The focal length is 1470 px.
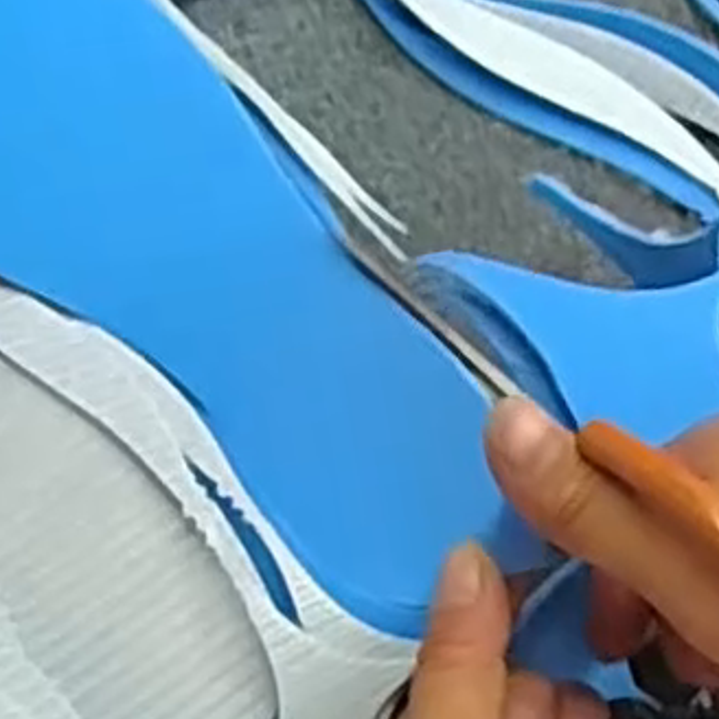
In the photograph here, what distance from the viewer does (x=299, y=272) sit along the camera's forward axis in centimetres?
42.0

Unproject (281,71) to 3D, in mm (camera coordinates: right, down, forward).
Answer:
(-27, -99, 504)

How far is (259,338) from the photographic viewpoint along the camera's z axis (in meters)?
0.417

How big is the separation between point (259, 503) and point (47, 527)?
56 mm

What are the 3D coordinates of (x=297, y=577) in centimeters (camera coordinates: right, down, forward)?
(-1.6, 5.5, 37.3)

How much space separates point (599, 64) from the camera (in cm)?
48.6

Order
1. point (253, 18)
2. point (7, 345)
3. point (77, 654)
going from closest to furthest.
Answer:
point (77, 654) → point (7, 345) → point (253, 18)

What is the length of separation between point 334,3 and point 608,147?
4.44 inches

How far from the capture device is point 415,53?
1.634 ft

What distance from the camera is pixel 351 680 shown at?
362 millimetres

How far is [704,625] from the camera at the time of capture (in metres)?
0.310

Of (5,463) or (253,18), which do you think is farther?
(253,18)

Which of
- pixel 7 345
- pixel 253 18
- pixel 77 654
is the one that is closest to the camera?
pixel 77 654

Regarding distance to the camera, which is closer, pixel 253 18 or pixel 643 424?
pixel 643 424

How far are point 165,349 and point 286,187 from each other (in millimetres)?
59

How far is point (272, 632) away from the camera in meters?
0.363

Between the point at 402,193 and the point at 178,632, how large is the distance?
0.571 feet

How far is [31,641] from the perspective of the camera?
376 millimetres

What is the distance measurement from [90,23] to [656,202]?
0.618 feet

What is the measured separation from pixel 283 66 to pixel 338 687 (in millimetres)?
232

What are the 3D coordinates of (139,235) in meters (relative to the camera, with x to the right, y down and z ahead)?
(-0.063, -0.036, 0.423)

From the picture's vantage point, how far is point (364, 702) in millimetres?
363
